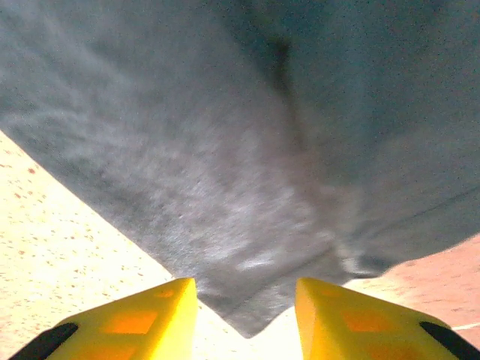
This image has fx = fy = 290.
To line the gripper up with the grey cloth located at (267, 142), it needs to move 10 mm to the right.
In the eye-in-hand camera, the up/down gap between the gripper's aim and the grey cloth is 30 mm up.
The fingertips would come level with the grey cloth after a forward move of 57 mm.
